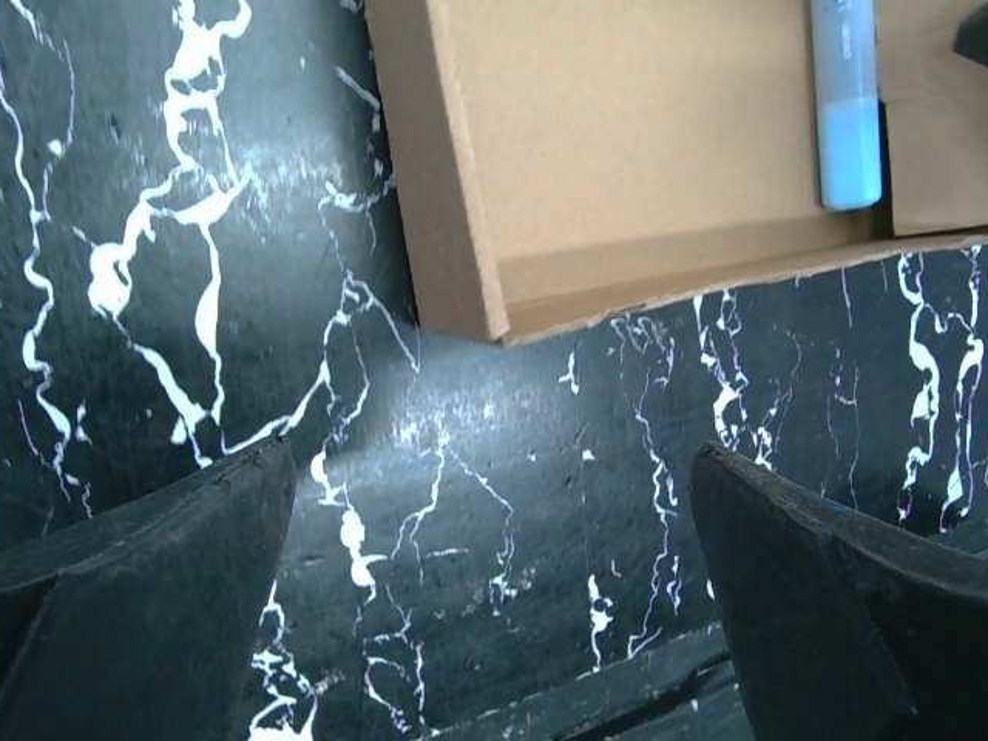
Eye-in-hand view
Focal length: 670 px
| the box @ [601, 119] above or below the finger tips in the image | above |
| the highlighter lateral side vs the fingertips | right |
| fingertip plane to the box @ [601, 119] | 16 centimetres |
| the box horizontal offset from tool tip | right by 4 centimetres |
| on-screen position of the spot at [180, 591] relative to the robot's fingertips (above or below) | below |
